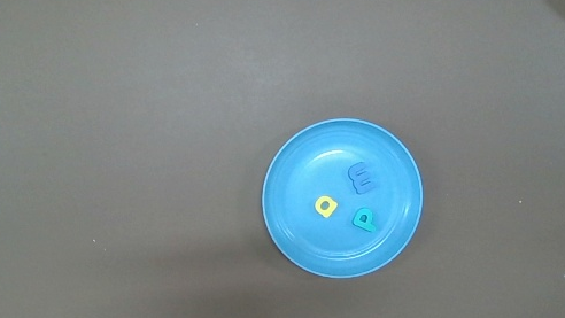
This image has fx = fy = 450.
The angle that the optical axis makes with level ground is 86 deg.
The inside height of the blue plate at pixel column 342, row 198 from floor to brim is 1.7 cm.
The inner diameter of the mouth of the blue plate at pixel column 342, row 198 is 18.5 cm.
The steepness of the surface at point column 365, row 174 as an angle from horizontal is 1 deg.
